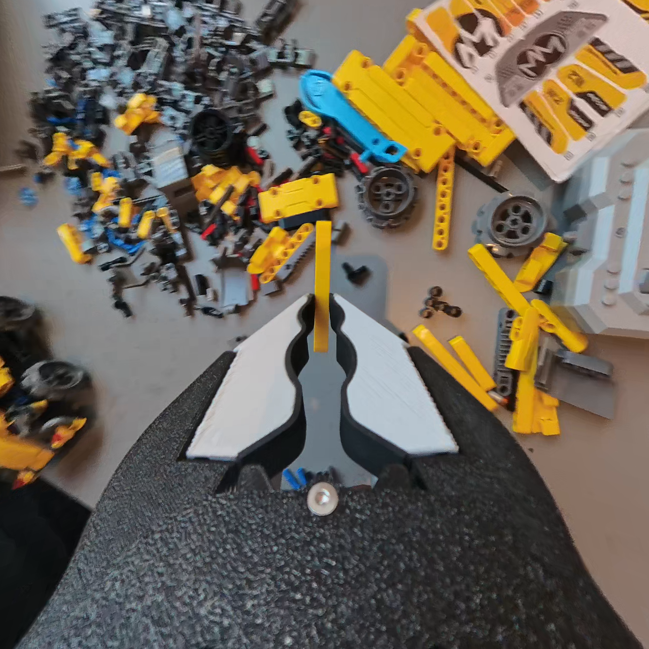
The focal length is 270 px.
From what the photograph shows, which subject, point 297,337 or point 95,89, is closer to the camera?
point 297,337

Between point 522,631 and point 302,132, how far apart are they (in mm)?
247

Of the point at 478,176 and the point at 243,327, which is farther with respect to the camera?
the point at 243,327

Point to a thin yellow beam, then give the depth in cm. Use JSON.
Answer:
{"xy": [323, 260], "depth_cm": 13.8}

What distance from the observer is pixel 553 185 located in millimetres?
170

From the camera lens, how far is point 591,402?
0.529 ft

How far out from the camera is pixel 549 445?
176 millimetres

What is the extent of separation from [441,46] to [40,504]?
0.592 meters

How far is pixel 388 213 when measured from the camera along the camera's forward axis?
181 mm

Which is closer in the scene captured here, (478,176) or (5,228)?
(478,176)

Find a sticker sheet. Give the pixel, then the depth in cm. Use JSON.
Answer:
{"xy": [548, 70], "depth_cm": 16.2}

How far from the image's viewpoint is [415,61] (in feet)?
0.546

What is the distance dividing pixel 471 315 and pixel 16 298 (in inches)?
16.30

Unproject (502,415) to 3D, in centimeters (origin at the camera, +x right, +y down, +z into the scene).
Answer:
(11.9, 6.1, 18.2)

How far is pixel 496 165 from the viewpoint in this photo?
17.2 cm

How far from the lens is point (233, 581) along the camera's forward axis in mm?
42

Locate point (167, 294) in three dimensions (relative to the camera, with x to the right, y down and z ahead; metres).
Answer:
(-0.135, -0.026, 0.234)

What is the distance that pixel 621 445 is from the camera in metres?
0.168

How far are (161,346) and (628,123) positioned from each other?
355 mm
